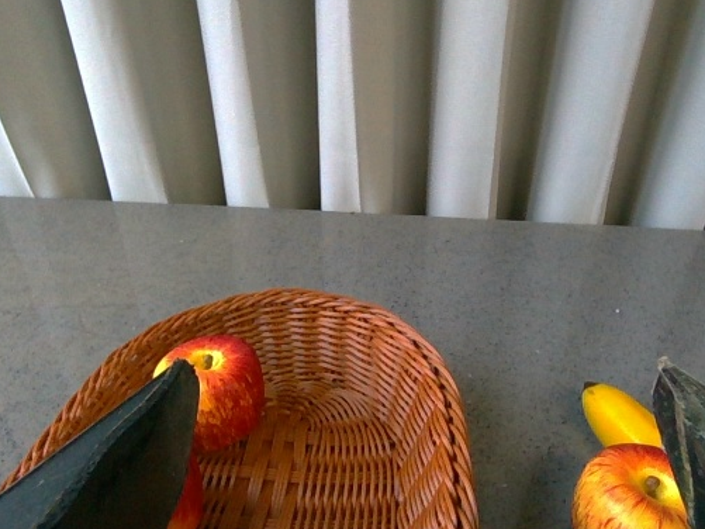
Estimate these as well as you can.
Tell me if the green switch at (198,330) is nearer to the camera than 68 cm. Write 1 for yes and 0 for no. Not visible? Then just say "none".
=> none
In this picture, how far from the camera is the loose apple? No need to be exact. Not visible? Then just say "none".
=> 28 cm
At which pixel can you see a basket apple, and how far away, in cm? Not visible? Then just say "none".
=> (218,390), 34 cm
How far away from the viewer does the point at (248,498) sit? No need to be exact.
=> 34 cm
